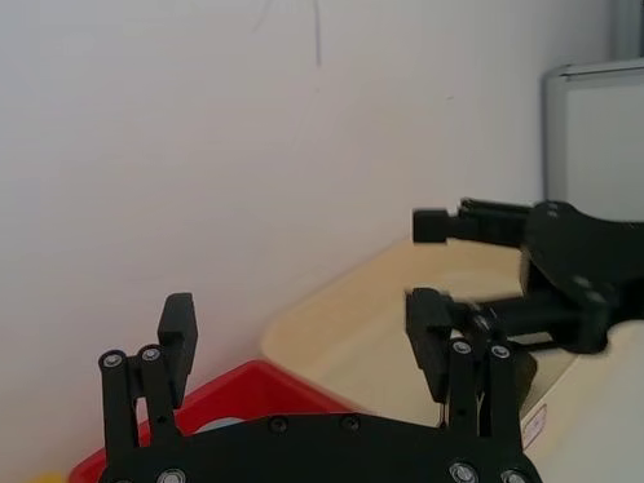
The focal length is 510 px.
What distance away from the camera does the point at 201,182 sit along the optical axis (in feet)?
1.44

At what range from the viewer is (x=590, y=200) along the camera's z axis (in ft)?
2.91

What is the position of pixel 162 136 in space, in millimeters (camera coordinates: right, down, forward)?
(-130, -86, 406)

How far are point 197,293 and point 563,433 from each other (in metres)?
0.33

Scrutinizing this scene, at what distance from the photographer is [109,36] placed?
0.36 m

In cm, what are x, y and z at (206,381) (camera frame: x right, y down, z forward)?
(-11.0, 13.2, 47.4)

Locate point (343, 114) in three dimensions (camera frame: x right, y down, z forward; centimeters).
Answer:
(2.2, -13.6, 54.8)

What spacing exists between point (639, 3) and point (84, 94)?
110.4 cm

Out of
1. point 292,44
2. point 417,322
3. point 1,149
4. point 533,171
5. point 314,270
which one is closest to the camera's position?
point 417,322

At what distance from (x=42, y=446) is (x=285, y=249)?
274mm

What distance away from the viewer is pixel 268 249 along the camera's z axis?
506 millimetres

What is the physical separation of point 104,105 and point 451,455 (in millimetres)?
350

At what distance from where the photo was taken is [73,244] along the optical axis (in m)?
0.37

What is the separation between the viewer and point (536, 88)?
33.87 inches

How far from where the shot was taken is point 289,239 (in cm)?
52.3

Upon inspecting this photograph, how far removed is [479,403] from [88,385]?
1.139 ft

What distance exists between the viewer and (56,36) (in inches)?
13.26

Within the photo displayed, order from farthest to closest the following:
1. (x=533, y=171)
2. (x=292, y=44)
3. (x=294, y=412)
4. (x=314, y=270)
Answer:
(x=533, y=171) → (x=314, y=270) → (x=292, y=44) → (x=294, y=412)

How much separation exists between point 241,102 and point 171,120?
73 mm

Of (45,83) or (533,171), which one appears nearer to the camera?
(45,83)

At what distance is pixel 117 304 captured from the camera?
40.2cm

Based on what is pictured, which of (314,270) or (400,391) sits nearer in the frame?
(400,391)
